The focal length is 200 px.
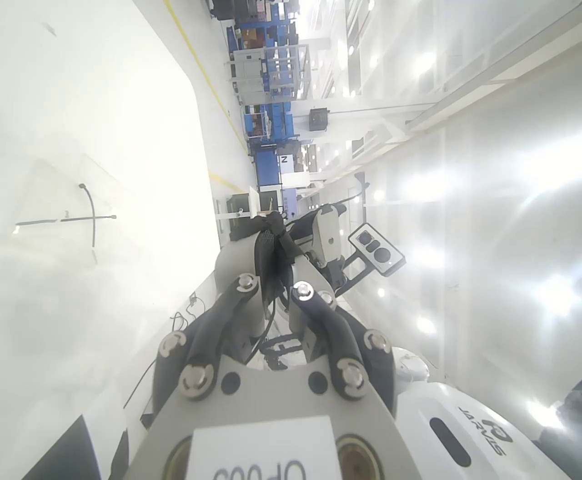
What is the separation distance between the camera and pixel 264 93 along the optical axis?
4935 millimetres

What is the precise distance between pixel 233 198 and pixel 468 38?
16.823 feet

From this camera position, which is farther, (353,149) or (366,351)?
(353,149)

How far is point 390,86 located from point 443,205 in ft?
10.671

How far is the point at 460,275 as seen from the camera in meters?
4.034

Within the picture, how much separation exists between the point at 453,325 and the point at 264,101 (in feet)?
21.659

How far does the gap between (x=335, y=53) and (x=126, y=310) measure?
7.374m

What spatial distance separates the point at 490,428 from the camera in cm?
33.7

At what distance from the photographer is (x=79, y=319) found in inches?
9.01

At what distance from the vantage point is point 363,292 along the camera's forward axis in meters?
6.548

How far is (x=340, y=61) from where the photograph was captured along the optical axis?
5413 mm

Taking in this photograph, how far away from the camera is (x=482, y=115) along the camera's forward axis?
12.144 feet

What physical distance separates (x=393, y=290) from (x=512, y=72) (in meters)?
4.735

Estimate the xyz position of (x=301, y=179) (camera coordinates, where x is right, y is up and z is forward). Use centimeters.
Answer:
(71.0, 196.0, 674.7)

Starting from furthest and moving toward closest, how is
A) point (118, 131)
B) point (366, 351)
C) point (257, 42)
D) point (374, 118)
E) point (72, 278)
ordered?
point (374, 118)
point (257, 42)
point (118, 131)
point (72, 278)
point (366, 351)

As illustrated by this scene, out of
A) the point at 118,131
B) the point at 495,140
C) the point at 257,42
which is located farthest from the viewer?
the point at 257,42

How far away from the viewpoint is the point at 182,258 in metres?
0.473

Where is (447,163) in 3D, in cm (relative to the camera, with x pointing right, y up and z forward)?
(351.2, 157.3, 424.8)

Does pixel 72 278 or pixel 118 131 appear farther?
pixel 118 131

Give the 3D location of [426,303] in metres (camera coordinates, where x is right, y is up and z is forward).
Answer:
(3.399, -1.514, 4.696)

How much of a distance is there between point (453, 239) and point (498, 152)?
65.16 inches

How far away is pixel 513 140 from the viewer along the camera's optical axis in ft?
10.866

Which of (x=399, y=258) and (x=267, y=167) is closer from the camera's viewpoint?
(x=399, y=258)
